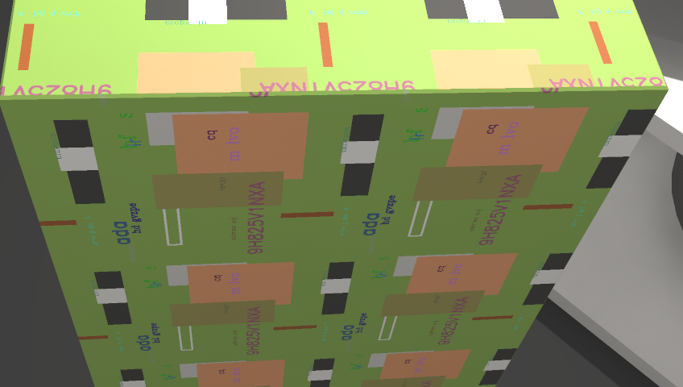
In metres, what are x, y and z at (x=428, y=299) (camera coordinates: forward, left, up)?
(0.344, -0.033, -0.041)

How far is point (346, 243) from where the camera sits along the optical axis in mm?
304

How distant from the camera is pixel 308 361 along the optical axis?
1.247 ft

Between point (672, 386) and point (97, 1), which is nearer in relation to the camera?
point (97, 1)

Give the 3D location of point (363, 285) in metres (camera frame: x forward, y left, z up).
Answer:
(0.330, -0.008, -0.034)

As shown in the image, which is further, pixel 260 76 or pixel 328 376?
pixel 328 376

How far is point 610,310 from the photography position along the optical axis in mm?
549

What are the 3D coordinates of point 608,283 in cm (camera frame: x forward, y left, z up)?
(56.0, -16.7, -5.6)

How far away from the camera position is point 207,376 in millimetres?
383

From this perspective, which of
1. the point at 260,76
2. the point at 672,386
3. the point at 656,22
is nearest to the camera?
the point at 260,76

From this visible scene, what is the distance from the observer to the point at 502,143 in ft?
0.872

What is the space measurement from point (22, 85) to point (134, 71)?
29mm

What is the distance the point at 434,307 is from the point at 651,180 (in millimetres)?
319

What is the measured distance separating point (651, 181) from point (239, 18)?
433mm

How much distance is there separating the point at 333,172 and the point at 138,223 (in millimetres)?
65

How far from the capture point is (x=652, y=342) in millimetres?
539

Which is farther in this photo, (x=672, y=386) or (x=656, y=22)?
(x=672, y=386)

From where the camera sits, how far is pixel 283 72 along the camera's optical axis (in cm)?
24.2

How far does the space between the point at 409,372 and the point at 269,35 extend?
20.2 cm

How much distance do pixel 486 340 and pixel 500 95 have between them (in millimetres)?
162

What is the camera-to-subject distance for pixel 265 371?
1.259 feet

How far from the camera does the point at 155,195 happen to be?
10.62 inches

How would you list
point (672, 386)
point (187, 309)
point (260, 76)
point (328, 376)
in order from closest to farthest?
point (260, 76), point (187, 309), point (328, 376), point (672, 386)
